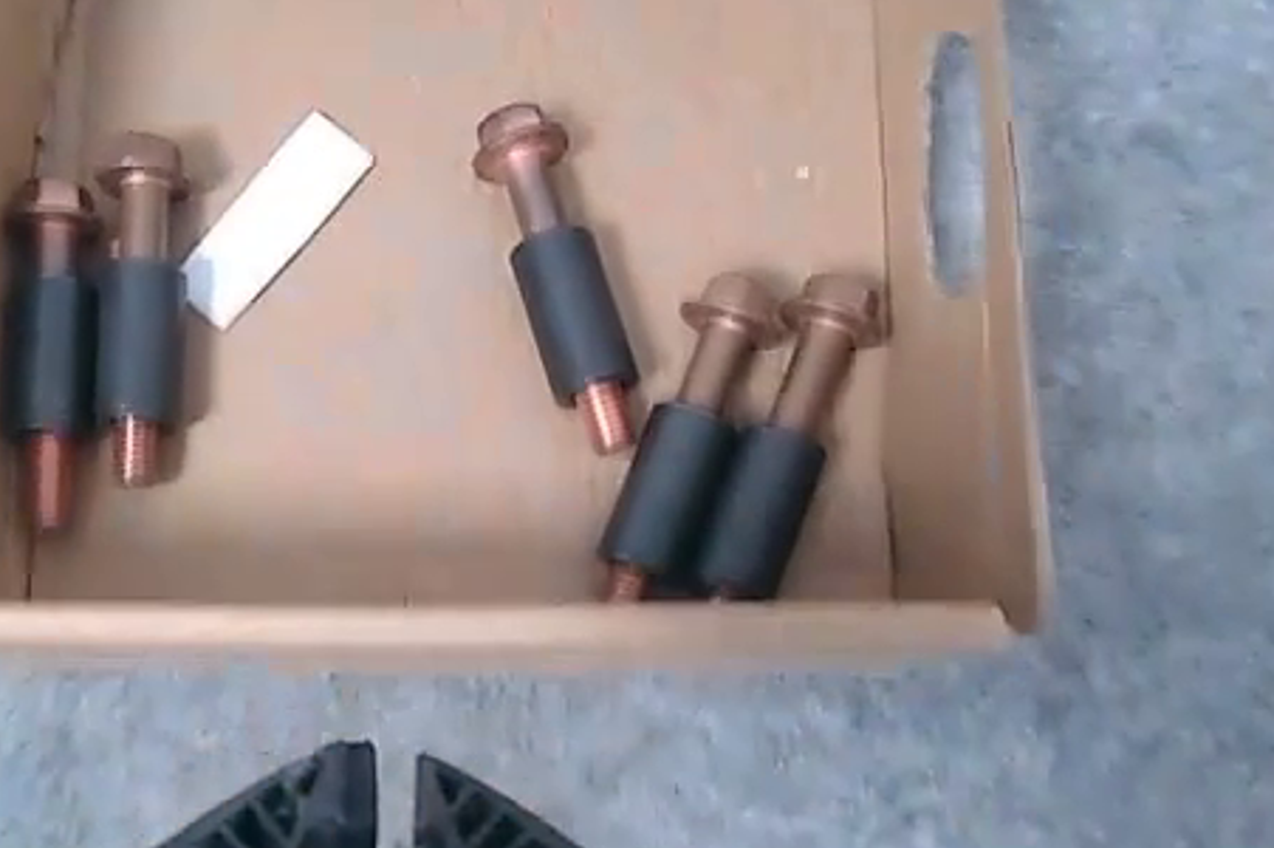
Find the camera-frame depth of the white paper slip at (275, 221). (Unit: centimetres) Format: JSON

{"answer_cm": 28.2}

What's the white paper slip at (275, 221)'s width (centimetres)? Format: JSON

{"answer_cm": 1.9}

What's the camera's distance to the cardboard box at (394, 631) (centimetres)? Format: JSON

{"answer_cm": 19.7}

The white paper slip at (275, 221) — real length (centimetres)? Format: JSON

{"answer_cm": 5.2}

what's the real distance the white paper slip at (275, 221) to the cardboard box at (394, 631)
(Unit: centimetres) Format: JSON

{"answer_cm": 12.6}

